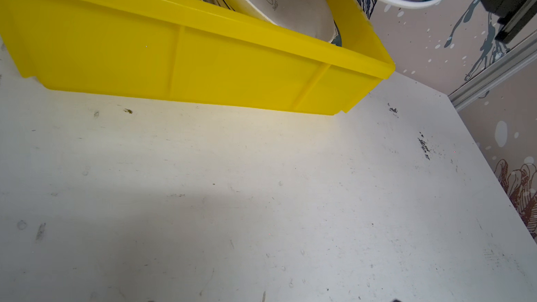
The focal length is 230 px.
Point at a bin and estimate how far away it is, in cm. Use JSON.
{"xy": [124, 36], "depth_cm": 16.3}
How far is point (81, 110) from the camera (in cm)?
18.8
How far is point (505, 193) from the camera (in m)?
0.56
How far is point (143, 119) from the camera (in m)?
0.21
